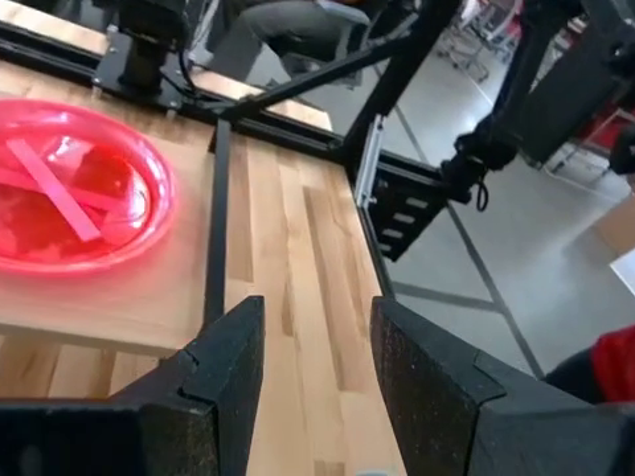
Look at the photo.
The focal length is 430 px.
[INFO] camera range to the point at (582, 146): 4110 millimetres
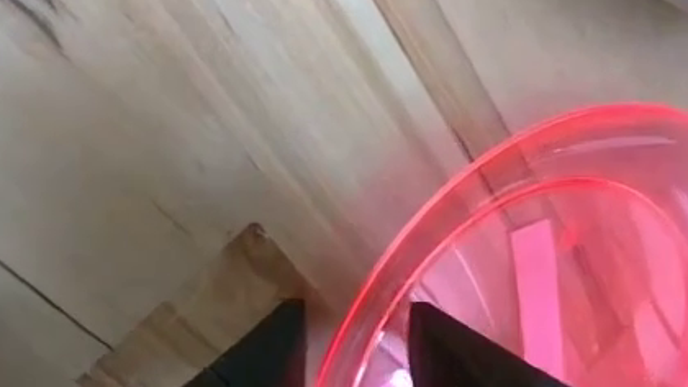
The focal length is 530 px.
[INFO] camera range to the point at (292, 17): 91 millimetres
